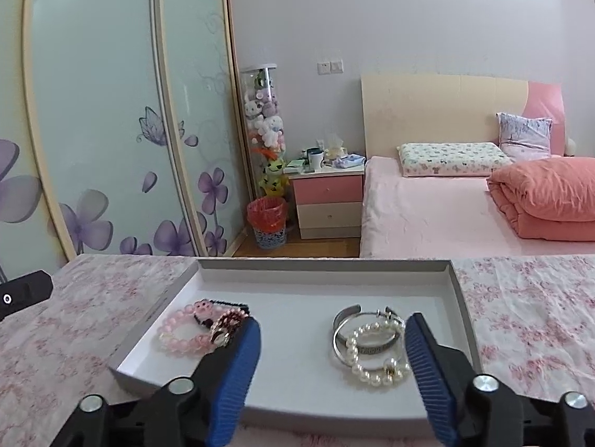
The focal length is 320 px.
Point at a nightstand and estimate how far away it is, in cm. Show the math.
Pixel: (329, 196)
Opposite edges: (326, 166), (329, 237)
Apparent size = sqrt((329 - 326)^2 + (237 - 166)^2) = 71 px
True size: about 46.0 cm
Depth = focal length * true size / apparent size = 320 * 46.0 / 71 = 207.3 cm
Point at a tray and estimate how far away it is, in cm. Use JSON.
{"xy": [300, 390], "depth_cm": 25.2}
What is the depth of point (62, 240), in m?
0.753
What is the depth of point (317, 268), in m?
0.387
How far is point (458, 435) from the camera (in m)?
0.060
